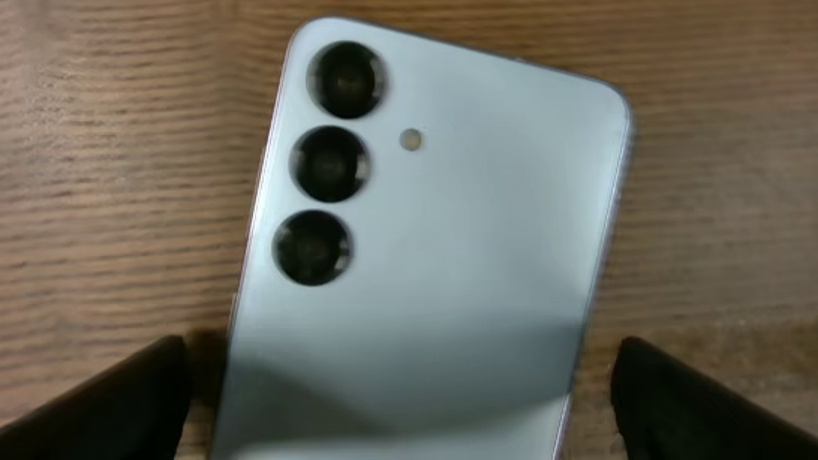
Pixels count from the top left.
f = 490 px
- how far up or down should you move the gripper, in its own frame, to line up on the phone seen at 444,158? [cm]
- up by 3.7 cm
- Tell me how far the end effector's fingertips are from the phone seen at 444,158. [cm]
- roughly 4.1 cm
